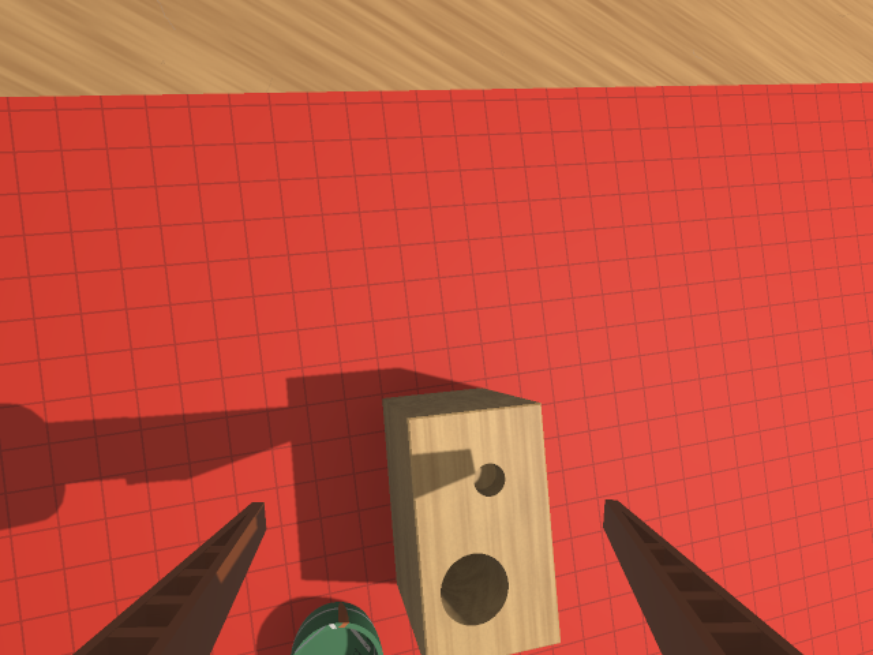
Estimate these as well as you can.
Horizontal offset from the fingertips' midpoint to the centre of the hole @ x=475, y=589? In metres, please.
0.04 m

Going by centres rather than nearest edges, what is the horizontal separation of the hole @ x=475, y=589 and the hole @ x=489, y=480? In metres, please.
0.03 m

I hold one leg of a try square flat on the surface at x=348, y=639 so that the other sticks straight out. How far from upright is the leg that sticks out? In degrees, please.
0°

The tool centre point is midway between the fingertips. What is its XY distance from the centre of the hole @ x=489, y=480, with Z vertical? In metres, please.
0.02 m

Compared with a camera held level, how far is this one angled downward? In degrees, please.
77°

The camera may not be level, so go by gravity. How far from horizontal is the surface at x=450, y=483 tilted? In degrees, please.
0°

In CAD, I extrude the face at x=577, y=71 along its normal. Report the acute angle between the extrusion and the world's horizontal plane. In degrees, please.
90°

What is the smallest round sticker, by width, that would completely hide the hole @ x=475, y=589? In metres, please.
0.02 m

